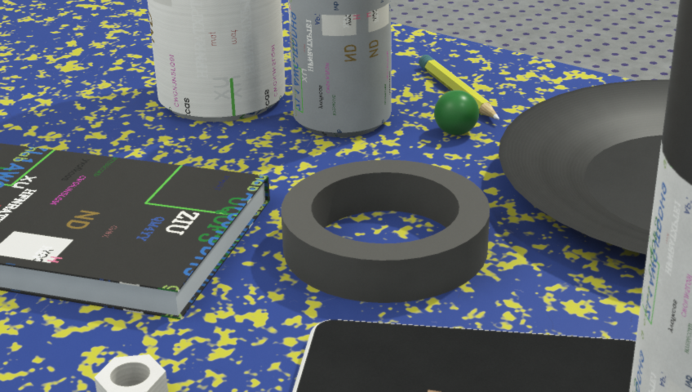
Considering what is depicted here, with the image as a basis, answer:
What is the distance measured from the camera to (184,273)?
525 mm

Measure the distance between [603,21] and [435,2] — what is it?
542 millimetres

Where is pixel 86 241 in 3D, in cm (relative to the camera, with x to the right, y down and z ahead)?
(-13.1, 2.3, 55.4)

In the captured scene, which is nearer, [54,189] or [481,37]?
[54,189]

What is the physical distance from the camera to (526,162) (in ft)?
2.047

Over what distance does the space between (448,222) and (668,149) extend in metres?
0.281

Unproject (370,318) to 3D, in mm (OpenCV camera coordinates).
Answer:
(12, 58, 517)

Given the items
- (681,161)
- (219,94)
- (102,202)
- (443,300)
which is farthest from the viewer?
(219,94)

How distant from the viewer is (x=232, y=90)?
70.4 centimetres

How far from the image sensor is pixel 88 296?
532 mm

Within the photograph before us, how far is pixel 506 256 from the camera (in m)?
0.564

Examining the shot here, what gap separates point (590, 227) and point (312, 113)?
20.8 centimetres

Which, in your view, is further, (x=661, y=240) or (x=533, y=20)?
(x=533, y=20)

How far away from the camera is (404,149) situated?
0.678 meters

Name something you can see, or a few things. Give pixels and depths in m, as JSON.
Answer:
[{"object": "pencil", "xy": [455, 84], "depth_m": 0.746}]

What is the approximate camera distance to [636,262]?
0.556 metres

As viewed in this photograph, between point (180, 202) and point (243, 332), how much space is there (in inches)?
4.24

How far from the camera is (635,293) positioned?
0.531m
